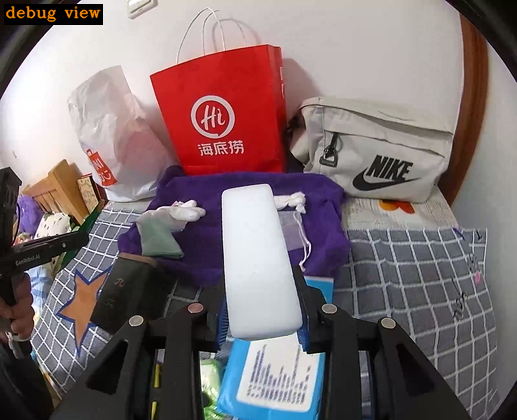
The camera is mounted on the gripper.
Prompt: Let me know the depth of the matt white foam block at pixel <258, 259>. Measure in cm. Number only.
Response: 9.4

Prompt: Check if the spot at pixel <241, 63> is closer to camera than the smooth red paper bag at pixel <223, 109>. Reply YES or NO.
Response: YES.

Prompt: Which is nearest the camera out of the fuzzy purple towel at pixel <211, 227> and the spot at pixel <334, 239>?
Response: spot at pixel <334, 239>

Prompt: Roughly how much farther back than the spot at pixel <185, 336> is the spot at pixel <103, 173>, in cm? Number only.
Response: 27.4

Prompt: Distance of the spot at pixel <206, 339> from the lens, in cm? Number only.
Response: 6.2

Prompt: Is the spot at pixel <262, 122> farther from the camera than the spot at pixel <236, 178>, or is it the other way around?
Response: spot at pixel <236, 178>

